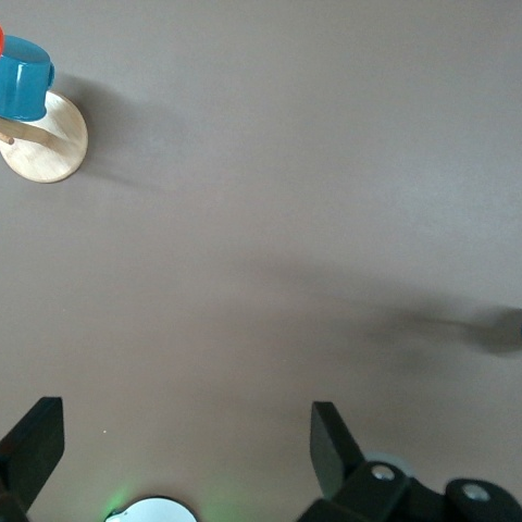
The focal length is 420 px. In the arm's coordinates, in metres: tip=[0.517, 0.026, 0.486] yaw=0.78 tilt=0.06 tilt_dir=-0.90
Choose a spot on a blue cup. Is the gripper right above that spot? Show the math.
Blue cup: pixel (21, 78)
Going straight down, the gripper lands at: (209, 259)
Offset right in the picture: about -0.199 m
Offset up in the picture: about 0.225 m
Picture right, in the arm's axes = (cos(yaw), sin(yaw)) = (cos(0.78), sin(0.78)) = (0.711, 0.703)
Picture up, in the arm's axes = (-sin(yaw), cos(yaw)) = (-0.703, 0.711)
Move = offset right * picture right + offset up * picture up = -0.199 * (0.711, 0.703) + 0.225 * (-0.703, 0.711) = (-0.300, 0.020) m
New position = tip + move = (0.517, 0.026) + (-0.300, 0.020) = (0.217, 0.046) m
Length of the move = sqrt((-0.300)^2 + 0.020^2) = 0.301 m
Lined up (within 0.02 m)? 0.301 >= 0.02, so no
